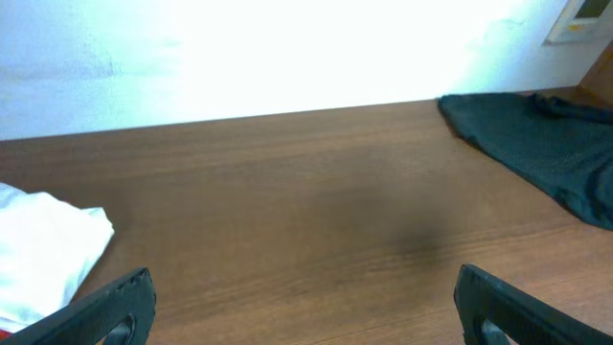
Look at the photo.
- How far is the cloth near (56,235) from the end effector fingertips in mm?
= 419
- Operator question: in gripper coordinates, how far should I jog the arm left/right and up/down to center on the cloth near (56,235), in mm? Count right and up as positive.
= -308, -162
